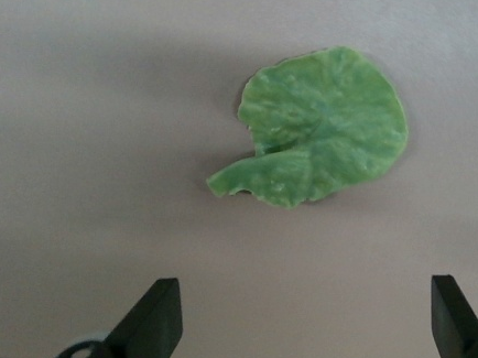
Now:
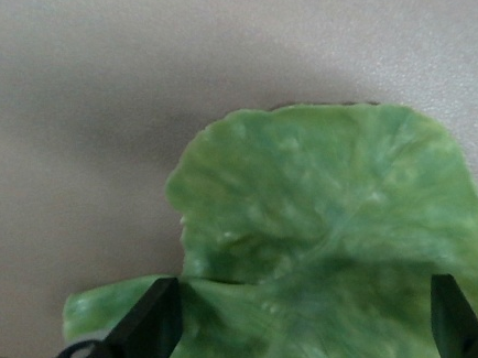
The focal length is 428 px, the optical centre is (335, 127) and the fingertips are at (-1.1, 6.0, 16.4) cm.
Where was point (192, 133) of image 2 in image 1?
[242, 85]
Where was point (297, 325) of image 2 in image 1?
[316, 165]
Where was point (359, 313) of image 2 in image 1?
[345, 152]
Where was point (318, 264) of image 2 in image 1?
[319, 133]
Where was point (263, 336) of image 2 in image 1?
[301, 173]
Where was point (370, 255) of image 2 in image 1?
[344, 122]
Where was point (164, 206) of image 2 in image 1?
[239, 122]
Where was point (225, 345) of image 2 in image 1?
[285, 181]
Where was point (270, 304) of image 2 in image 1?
[301, 157]
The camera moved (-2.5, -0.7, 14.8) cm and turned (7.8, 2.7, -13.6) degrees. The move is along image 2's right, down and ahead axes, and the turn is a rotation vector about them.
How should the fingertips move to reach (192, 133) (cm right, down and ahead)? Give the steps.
Match in image 1: (242, 85)
Lens distortion: small
With the camera's turn undone = (242, 85) rotated by (-7.8, -2.7, 13.6) degrees = (227, 120)
Shift in x = 227 − 192 = 35 px
Pixels from centre = 227 − 335 = -108 px
Depth = (focal length × move right − pixels from centre × move ahead) ÷ shift = (428 × (-2.5) − (-108) × 14.8) ÷ 35 = (-1070 − (-1598.4)) ÷ 35 = 528.4 ÷ 35 = 15.1 cm
Right of the camera = (x − centre x) × depth ÷ focal length = (192 − 335) × 15.1 ÷ 428 = -5.0 cm
Down from the camera = (y − centre y) × depth ÷ focal length = (133 − 127) × 15.1 ÷ 428 = 0.2 cm
From the fingertips = (right, down, depth) − fingertips = (-5.0, 0.2, 15.1) − (-1.1, 6.0, 16.4) = (-3.9, -5.8, -1.3) cm
Would closing now pinch that exact spot? no
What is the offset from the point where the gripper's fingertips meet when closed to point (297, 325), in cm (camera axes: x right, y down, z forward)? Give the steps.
Match in image 1: (316, 165)
Lens distortion: small
With the camera's turn undone = (316, 165) rotated by (-7.8, -2.7, 13.6) degrees = (280, 216)
Shift in y = 216 − 325 = -109 px
Pixels from centre = 216 − 127 = 89 px
Depth = (focal length × move down − pixels from centre × move ahead) ÷ shift = (428 × (-0.7) − 89 × 14.8) ÷ (-109) = (-299.6 − 1317.2) ÷ (-109) = -1616.8 ÷ (-109) = 14.8 cm
Right of the camera = (x − centre x) × depth ÷ focal length = (297 − 335) × 14.8 ÷ 428 = -1.3 cm
Down from the camera = (y − centre y) × depth ÷ focal length = (325 − 127) × 14.8 ÷ 428 = 6.8 cm
From the fingertips = (right, down, depth) − fingertips = (-1.3, 6.8, 14.8) − (-1.1, 6.0, 16.4) = (-0.2, 0.8, -1.6) cm
Would closing now pinch that exact spot? yes
